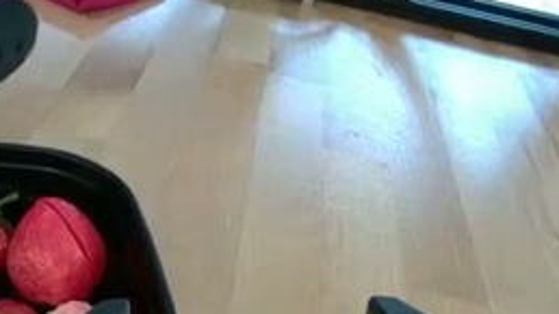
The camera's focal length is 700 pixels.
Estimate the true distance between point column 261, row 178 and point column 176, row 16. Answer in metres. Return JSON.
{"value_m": 0.251}
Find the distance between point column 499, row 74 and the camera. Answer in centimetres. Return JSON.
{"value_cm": 70.7}
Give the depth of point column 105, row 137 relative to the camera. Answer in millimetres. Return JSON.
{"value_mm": 452}
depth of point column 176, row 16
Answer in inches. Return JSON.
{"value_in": 25.5}
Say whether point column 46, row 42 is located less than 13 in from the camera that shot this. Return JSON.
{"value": false}
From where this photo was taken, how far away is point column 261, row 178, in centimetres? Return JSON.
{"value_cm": 45.8}
